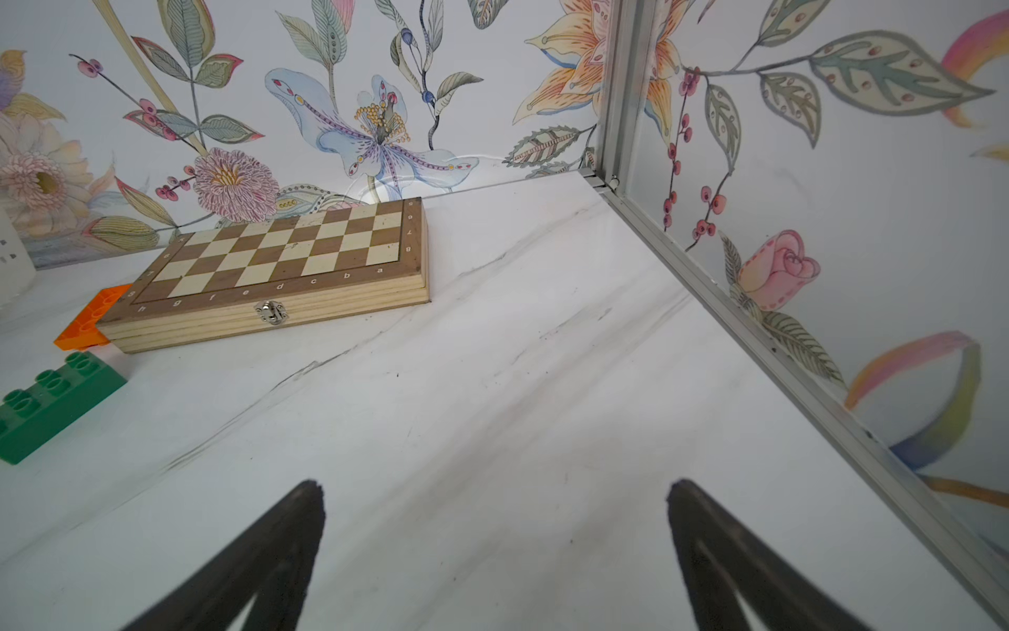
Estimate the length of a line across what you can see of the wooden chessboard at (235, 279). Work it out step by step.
True size ≈ 24.1 cm
Endpoints: (120, 299), (426, 247)
Apparent size = √((426 - 120)² + (299 - 247)²) = 310 px
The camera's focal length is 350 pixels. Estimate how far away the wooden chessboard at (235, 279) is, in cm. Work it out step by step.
Depth = focal length × true size / apparent size = 350 × 24.1 / 310 = 27.2 cm
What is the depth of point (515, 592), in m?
0.15
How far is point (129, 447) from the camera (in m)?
0.22
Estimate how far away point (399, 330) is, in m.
0.27
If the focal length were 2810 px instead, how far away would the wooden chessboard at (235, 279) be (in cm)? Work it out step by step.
Depth = focal length × true size / apparent size = 2810 × 24.1 / 310 = 218.5 cm
